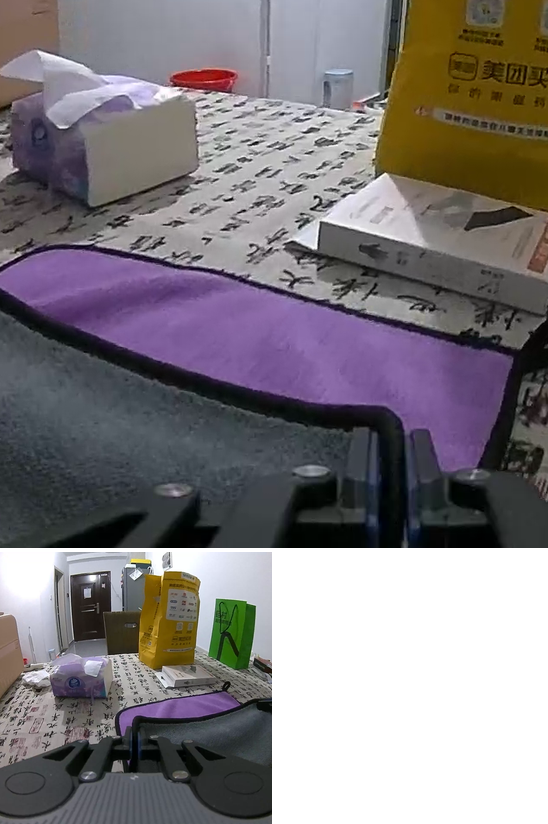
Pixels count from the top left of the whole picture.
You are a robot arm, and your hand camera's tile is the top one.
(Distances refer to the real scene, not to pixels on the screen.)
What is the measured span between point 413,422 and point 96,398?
11.9cm

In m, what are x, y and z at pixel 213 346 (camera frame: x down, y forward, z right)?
(0.032, 0.287, -0.027)

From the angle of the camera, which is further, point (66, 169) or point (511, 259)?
point (66, 169)

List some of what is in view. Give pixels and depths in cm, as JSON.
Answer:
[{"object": "towel", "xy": [250, 327], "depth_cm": 30.1}]

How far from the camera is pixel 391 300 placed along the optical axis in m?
0.330

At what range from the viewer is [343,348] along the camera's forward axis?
283 millimetres

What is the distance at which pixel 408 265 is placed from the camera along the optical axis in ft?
1.120

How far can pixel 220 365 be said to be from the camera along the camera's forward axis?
275 mm

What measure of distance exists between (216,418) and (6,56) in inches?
25.26

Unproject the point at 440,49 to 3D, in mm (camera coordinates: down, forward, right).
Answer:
(-147, 390, 104)

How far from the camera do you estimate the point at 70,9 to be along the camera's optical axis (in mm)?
3402

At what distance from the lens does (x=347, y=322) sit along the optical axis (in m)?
0.303

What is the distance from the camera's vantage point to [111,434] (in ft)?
0.574

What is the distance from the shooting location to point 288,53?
2.905m

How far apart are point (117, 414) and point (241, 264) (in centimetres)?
19.3

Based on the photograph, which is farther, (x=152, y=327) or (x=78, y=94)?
(x=78, y=94)

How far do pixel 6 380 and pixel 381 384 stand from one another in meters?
0.148
